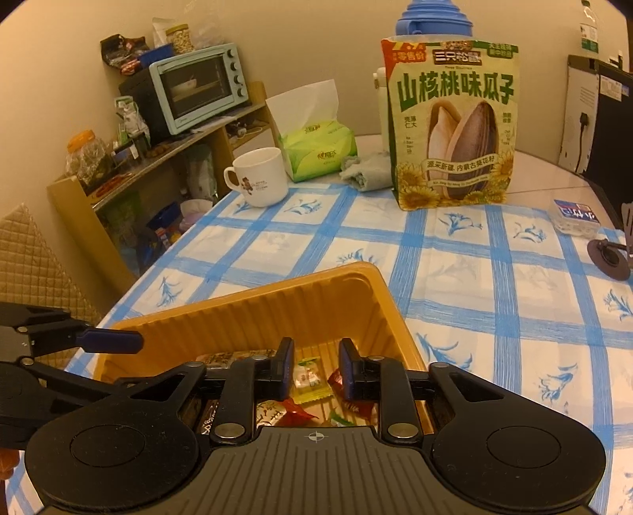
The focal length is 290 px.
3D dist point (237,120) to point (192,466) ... 126.4cm
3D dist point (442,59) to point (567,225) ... 28.8cm
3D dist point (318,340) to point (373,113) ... 102.7cm
